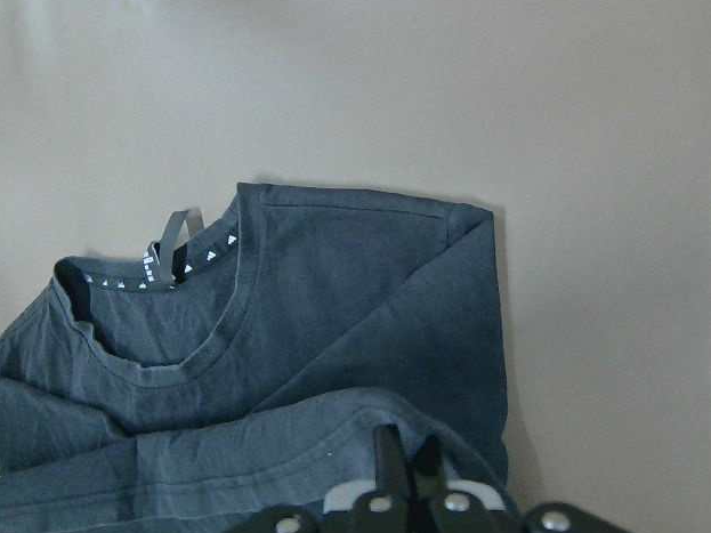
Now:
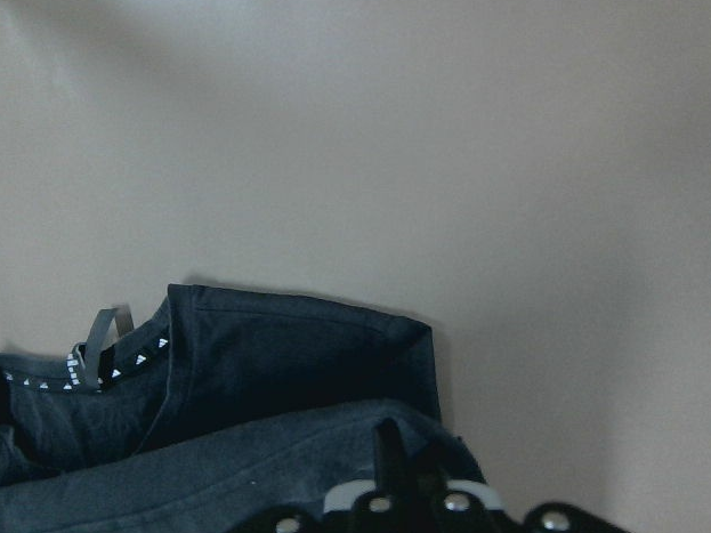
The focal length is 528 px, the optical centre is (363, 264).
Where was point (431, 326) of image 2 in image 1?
[493, 212]
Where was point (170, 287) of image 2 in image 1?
[239, 185]
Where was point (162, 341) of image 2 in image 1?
[231, 238]
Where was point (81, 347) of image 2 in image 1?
[156, 245]
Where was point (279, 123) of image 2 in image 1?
[345, 22]
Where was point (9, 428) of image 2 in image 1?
[89, 325]
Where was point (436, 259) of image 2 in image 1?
[500, 146]
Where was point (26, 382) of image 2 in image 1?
[105, 283]
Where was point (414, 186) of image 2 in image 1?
[480, 74]
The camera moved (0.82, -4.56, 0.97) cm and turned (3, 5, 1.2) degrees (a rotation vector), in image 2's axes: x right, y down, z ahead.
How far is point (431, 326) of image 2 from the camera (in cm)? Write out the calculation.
Same point in image 1: (493, 212)
Lens distortion: small
With the camera's turn undone = (493, 212) rotated by (-3, -5, -1.2) degrees = (444, 238)
Parallax in y = 238 - 326 = -88 px
Pixels from centre = 238 - 264 = -26 px
Depth = (focal length · move down - pixels from centre · move ahead) / parallax = (528 · (-4.56) - (-26) · 0.97) / (-88) = (-2407.68 - (-25.22)) / (-88) = -2382.46 / (-88) = 27.1 cm
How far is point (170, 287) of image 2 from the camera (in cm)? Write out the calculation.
Same point in image 1: (239, 185)
Lens distortion: small
With the camera's turn undone = (239, 185) rotated by (-3, -5, -1.2) degrees = (189, 215)
Parallax in y = 215 - 287 = -72 px
Pixels from centre = 215 - 264 = -49 px
Depth = (focal length · move down - pixels from centre · move ahead) / parallax = (528 · (-4.56) - (-49) · 0.97) / (-72) = (-2407.68 - (-47.53)) / (-72) = -2360.15 / (-72) = 32.8 cm
